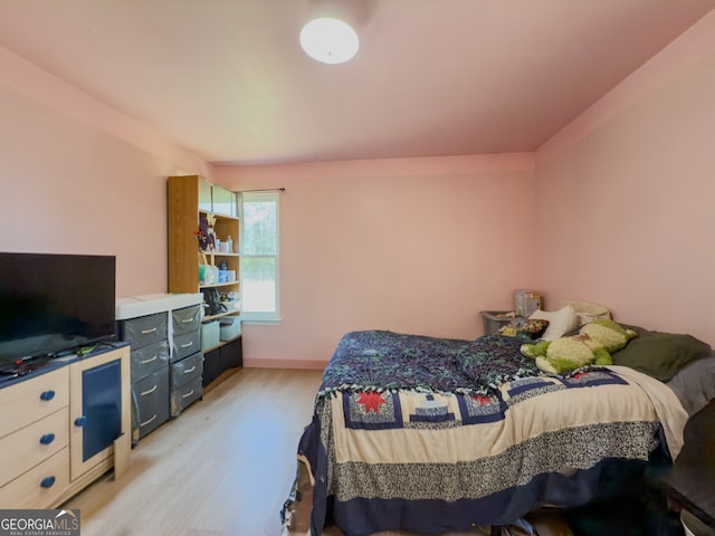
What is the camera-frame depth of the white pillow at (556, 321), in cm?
227.9
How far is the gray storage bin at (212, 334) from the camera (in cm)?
324.4
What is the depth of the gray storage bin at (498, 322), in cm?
329.5
